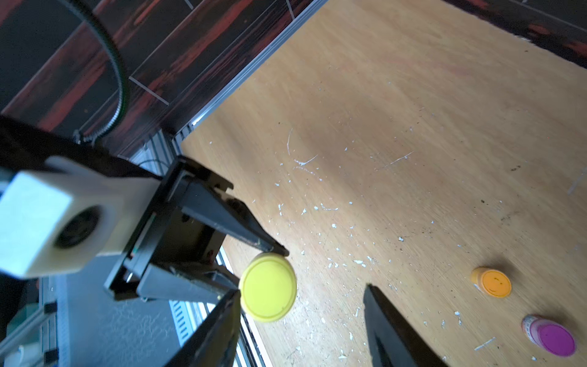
For alignment with the pink-lidded jar at (539,326), the direction of travel is right.
For alignment with the yellow lid at (267,284), the direction of travel is left.
For alignment with the small orange paint jar at (492,282), the direction of travel is right.
The approach depth from the fingertips to the pink-lidded jar at (539,326) is about nine centimetres.
As shown by the wrist cam, the gripper reaches the pink-lidded jar at (539,326) in aim by moving down.
